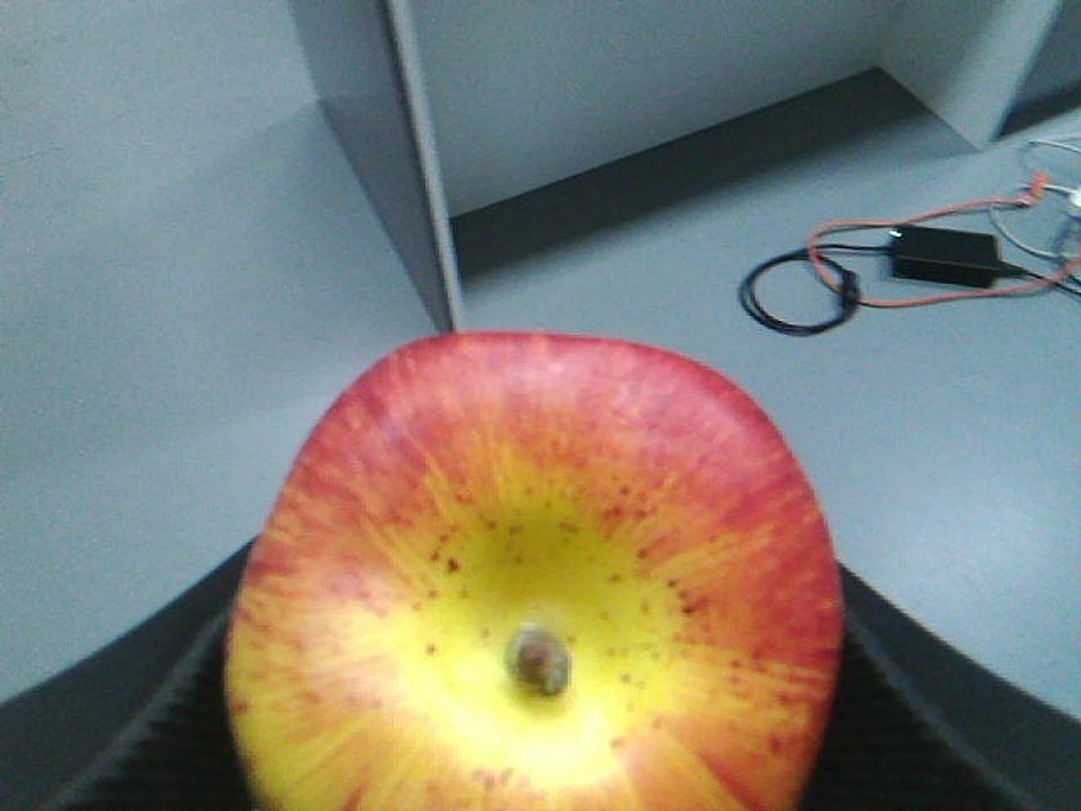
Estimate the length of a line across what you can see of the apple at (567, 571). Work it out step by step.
Physical size ≈ 6.1 cm
Edge pixels: (245, 571), (836, 571)
Size in the image = 836 - 245 = 591 px
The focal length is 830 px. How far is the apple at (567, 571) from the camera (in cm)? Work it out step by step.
Distance from the camera = focal length · physical size / size in the image = 830 · 6.1 / 591 = 8.6 cm
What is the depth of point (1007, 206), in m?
1.575
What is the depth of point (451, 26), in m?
1.270
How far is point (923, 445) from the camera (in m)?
1.283
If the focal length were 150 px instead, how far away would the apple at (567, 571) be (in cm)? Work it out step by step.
Distance from the camera = focal length · physical size / size in the image = 150 · 6.1 / 591 = 1.5 cm
